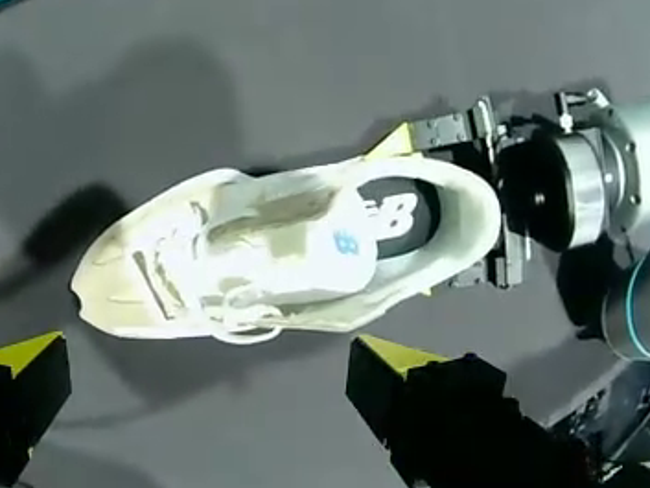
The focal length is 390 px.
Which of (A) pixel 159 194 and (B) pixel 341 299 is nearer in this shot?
(B) pixel 341 299

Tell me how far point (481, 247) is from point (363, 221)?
0.239ft

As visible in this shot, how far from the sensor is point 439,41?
0.302 m

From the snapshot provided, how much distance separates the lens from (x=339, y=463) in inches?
14.06

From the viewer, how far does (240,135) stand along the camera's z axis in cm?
28.2

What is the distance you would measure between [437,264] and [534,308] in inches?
8.35

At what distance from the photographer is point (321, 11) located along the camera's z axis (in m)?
0.277

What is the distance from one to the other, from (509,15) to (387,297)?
0.306 m

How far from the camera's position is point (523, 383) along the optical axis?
15.40 inches

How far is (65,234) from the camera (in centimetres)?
26.6

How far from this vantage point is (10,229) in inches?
9.96

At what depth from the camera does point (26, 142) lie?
24.3cm

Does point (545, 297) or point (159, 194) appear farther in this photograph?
point (545, 297)

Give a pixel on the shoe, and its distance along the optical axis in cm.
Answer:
[277, 247], 21.4 cm

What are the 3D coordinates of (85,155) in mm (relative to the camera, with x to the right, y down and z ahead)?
(-185, -68, 258)

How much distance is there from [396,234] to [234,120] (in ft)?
0.483

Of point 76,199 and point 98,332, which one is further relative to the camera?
point 98,332

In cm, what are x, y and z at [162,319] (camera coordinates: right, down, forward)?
(-9.9, 4.9, 22.7)
